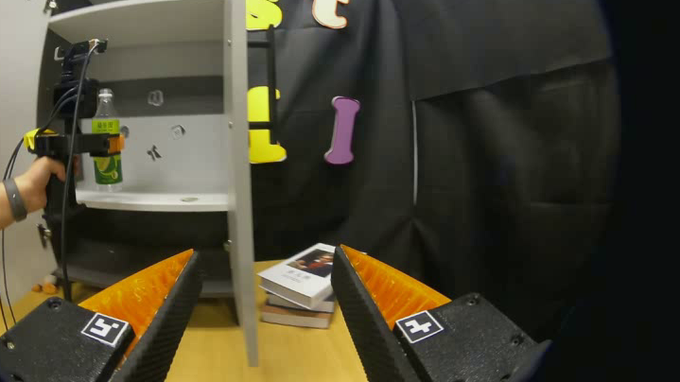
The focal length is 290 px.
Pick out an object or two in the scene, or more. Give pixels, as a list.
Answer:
- cable (64, 203)
- shelf (154, 199)

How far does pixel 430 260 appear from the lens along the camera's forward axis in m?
1.229

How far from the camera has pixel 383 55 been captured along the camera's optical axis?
1.103 metres

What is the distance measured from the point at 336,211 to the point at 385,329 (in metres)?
1.070

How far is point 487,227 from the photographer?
99.7cm

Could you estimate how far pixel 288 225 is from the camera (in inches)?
42.73

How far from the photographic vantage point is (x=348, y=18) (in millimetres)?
1007

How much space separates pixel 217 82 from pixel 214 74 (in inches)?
1.18

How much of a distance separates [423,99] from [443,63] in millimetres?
209

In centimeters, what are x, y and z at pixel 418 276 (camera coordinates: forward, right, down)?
(127.3, 40.5, 46.8)

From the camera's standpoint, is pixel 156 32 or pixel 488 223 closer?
pixel 156 32

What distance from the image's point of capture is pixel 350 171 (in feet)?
3.755

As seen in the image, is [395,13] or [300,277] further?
[395,13]

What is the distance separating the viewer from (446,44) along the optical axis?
3.217 ft

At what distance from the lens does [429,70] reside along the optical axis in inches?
42.84

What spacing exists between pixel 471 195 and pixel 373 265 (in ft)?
3.489

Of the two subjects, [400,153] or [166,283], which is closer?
[166,283]

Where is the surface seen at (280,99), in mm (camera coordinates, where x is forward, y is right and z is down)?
(966, -205, -370)
